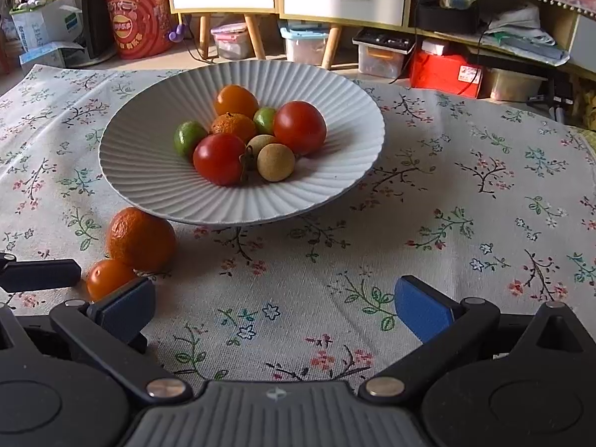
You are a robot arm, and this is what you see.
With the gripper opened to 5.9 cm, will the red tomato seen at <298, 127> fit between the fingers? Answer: Yep
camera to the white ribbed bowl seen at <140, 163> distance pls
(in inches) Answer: Approximately 9.9 in
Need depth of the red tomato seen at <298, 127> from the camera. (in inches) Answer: Approximately 9.7 in
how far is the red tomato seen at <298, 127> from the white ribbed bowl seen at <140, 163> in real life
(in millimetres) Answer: Approximately 113 mm
